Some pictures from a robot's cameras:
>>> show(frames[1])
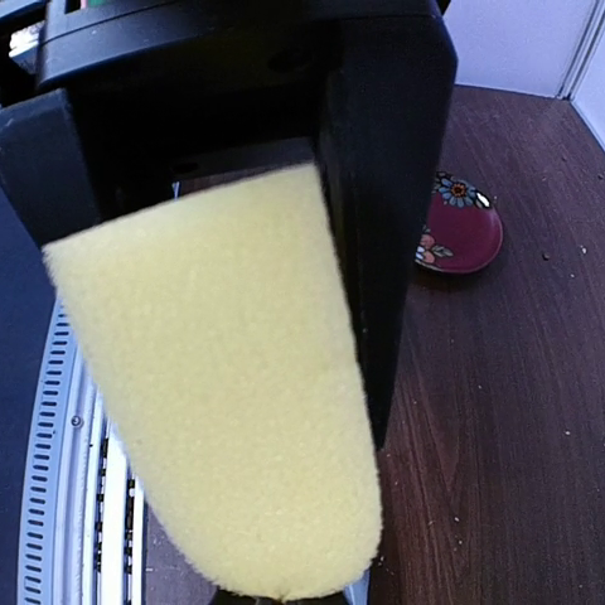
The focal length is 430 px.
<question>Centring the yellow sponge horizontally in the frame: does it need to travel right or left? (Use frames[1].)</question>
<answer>right</answer>
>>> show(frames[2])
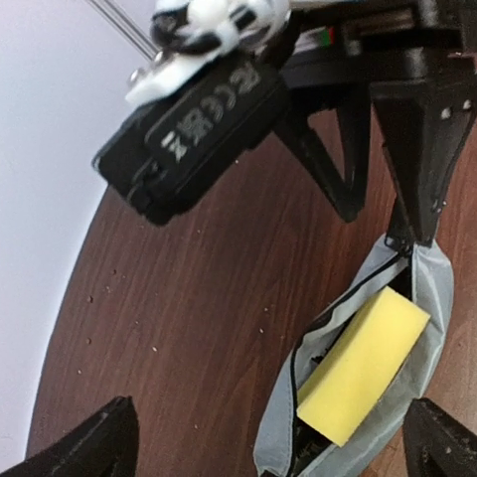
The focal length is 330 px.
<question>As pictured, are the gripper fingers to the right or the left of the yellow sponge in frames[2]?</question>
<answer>left</answer>
